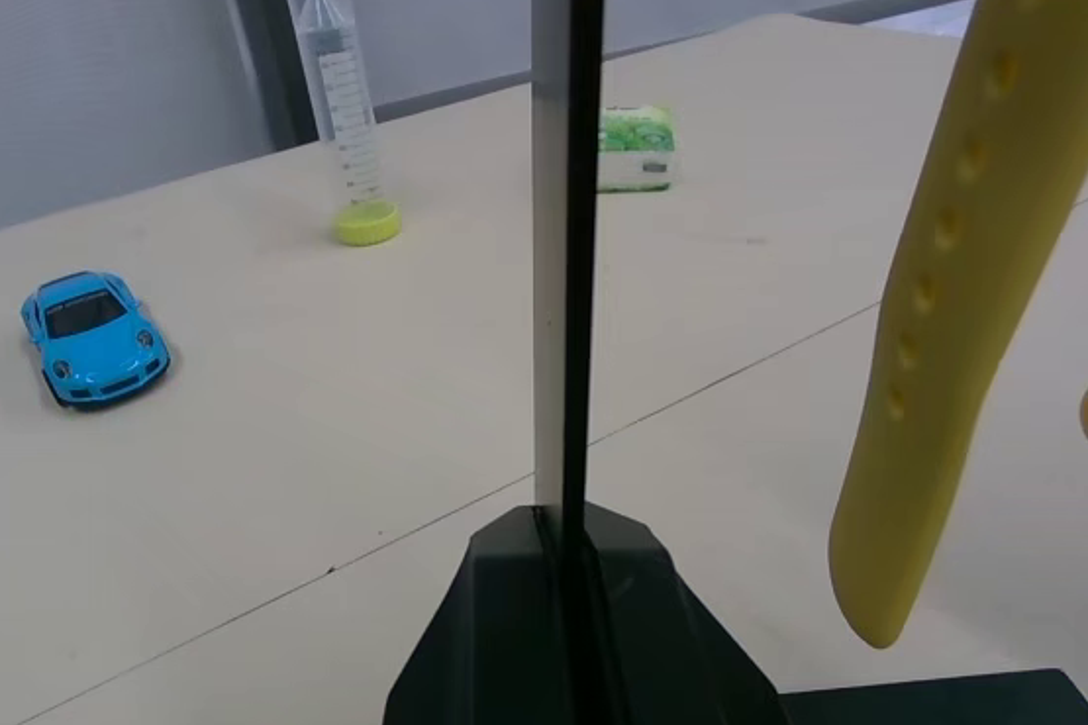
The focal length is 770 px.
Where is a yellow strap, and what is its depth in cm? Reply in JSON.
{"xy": [1038, 75], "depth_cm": 5.3}
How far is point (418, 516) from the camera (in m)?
0.233
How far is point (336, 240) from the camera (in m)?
0.416
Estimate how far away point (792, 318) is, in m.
0.297
